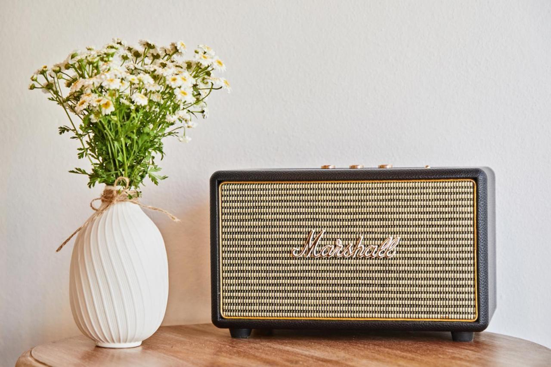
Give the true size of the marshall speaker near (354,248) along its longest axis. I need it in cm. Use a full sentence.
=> The length of the marshall speaker near (354,248) is about 26.8 cm.
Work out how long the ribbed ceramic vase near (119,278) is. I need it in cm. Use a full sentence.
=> The actual length of the ribbed ceramic vase near (119,278) is close to 15.1 cm.
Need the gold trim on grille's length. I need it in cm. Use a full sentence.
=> At full length, the gold trim on grille measures close to 24.1 cm.
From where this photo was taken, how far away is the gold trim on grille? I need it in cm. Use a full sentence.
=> The distance from the camera to the gold trim on grille is 78.1 cm.
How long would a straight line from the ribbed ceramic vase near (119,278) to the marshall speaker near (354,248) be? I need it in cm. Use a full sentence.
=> A string stretched from the ribbed ceramic vase near (119,278) to the marshall speaker near (354,248) would measure 22.4 cm.
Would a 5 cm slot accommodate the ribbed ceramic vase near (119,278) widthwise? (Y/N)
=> N
